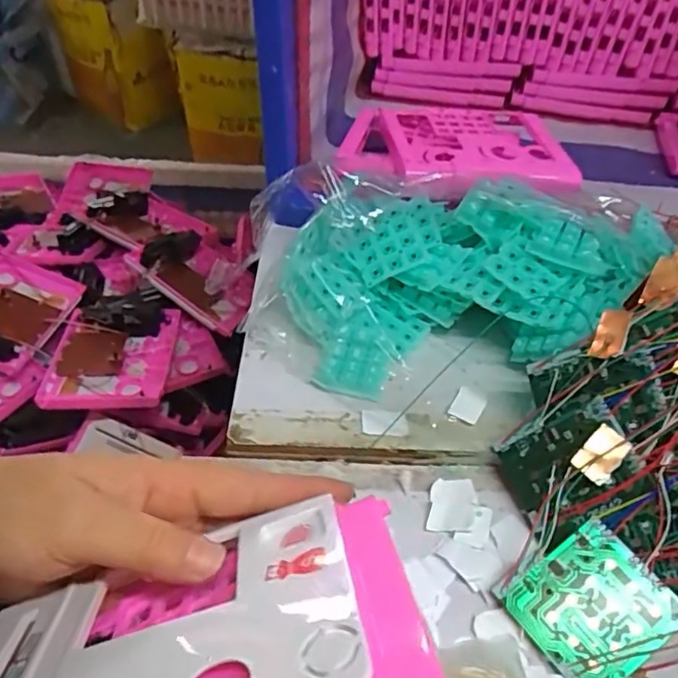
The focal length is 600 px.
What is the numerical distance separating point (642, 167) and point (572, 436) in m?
0.414

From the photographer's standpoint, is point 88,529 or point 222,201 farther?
point 222,201

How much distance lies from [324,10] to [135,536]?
50.5cm

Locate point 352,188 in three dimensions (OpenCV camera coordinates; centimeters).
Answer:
(1.0, -10.8, 45.1)

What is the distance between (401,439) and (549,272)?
158mm

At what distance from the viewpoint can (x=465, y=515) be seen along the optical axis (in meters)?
0.363

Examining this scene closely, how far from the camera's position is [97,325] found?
756mm

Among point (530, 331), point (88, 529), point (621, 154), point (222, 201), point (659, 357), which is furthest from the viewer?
point (222, 201)

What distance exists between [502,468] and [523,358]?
9.1 centimetres

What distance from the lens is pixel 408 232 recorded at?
45.1 cm

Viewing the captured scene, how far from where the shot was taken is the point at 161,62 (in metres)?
1.954

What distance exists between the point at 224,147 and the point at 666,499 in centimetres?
170.0

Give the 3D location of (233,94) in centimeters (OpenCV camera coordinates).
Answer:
(-27.3, -63.4, 165.7)

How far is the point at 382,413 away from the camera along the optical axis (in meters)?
0.404

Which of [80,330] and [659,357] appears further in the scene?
[80,330]

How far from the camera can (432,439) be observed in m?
0.391

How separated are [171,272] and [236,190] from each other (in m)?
0.411

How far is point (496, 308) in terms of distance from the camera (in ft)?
1.404

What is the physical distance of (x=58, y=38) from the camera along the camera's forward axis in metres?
2.198

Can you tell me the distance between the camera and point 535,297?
41.5cm

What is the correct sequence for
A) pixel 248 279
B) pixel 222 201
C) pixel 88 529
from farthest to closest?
pixel 222 201 → pixel 248 279 → pixel 88 529

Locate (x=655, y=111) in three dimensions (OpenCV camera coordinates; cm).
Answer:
(36.5, -26.0, 70.3)

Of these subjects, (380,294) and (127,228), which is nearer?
(380,294)
